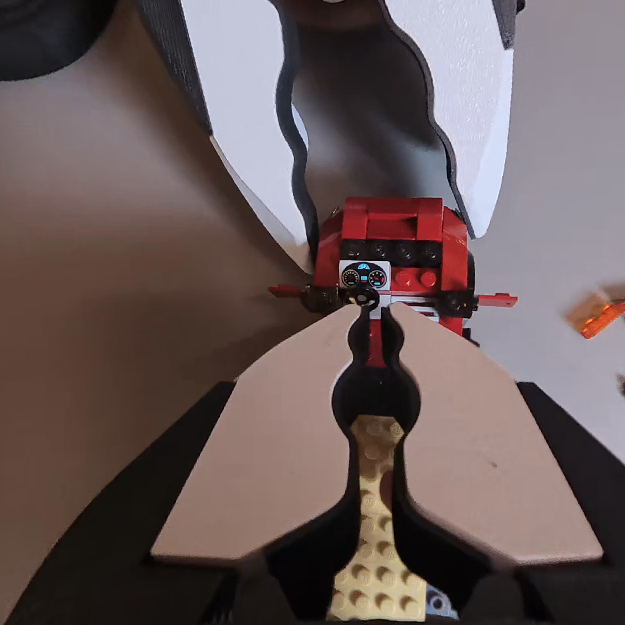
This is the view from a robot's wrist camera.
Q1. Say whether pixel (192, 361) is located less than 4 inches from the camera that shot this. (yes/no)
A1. no

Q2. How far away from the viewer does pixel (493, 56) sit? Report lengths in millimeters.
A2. about 125 millimeters

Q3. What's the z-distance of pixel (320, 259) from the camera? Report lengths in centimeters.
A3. about 15.5 centimeters

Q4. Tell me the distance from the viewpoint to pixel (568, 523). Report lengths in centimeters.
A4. about 6.1 centimeters

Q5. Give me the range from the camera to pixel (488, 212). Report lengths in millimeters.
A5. about 149 millimeters

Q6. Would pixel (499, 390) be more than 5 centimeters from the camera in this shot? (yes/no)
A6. yes

